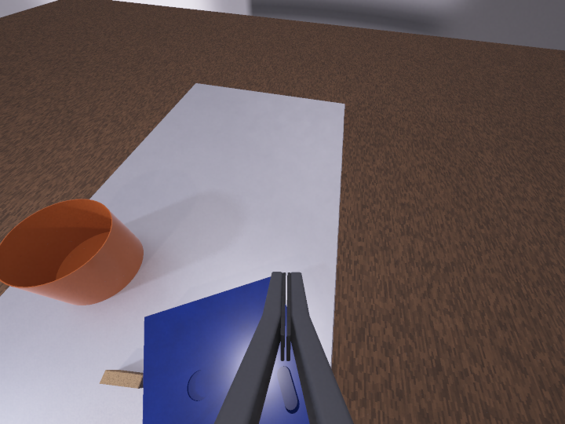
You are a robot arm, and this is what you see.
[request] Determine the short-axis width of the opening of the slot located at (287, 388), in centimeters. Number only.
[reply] 2
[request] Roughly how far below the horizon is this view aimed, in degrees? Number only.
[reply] 55
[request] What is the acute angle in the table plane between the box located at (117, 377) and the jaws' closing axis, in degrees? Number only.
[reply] 4
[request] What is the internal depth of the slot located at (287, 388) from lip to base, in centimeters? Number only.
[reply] 3
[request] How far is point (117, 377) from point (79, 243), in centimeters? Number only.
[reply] 29
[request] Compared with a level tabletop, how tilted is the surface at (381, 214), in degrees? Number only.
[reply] 0
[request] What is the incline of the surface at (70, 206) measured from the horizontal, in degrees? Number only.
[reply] 89
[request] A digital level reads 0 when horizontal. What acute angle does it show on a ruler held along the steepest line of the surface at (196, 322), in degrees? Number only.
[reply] 0
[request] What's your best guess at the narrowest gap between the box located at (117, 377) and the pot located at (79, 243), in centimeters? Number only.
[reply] 12
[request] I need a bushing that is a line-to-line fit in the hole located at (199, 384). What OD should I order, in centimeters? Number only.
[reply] 3
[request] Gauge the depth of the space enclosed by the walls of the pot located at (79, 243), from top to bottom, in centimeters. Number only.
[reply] 11
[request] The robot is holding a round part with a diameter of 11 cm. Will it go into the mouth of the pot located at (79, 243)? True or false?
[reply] True.
